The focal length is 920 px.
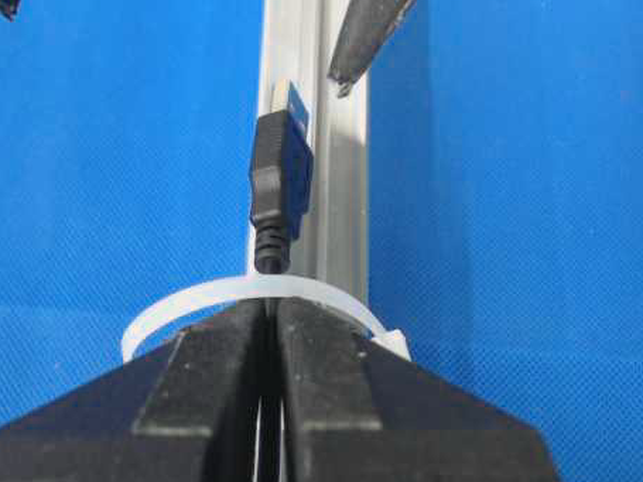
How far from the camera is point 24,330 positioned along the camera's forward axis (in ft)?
0.781

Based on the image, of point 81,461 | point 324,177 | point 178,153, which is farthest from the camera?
point 178,153

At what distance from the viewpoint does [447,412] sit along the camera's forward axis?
3.60 inches

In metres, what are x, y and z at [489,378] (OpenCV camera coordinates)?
(0.043, 0.035, 0.239)

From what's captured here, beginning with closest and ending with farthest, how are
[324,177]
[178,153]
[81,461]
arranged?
[81,461], [324,177], [178,153]

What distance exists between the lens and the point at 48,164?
0.870ft

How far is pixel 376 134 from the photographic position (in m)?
0.277

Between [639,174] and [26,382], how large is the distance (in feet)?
0.599

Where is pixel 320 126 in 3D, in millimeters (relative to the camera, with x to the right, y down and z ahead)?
(0, -30, 242)

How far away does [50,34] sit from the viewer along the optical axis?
290 millimetres

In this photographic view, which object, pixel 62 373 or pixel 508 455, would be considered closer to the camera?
pixel 508 455

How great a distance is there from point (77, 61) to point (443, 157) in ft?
0.382

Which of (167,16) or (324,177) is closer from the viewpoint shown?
(324,177)

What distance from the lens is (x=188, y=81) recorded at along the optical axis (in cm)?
28.3

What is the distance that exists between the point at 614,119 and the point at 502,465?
0.740 ft

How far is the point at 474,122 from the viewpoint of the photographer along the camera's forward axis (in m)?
0.281

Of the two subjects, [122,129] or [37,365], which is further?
[122,129]

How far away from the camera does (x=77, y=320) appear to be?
0.789 ft

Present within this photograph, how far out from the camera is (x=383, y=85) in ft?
0.939

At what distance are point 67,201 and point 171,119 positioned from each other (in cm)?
4.1

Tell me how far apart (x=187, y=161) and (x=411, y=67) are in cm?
7.7

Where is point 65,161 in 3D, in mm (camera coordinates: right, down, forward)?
(-75, -23, 266)

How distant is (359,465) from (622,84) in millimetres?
241
